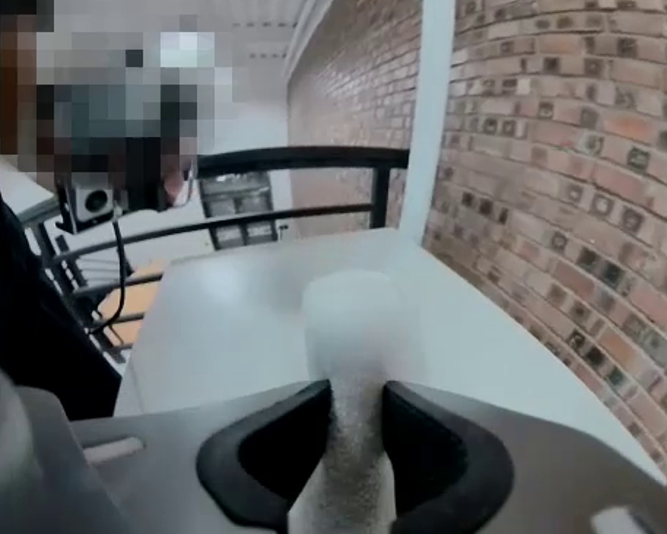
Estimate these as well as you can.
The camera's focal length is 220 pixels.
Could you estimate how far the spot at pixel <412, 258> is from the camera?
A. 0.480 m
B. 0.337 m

A. 0.480 m

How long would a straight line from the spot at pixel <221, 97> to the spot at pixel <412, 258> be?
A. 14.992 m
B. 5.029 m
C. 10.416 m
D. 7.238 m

B. 5.029 m

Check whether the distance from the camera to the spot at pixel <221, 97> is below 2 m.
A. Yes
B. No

B. No

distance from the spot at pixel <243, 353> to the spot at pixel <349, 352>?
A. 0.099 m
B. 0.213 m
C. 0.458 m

B. 0.213 m

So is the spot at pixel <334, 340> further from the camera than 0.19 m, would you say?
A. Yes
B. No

B. No

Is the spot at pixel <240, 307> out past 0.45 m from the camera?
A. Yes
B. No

B. No

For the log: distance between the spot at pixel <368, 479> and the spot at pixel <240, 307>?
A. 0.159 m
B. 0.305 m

B. 0.305 m

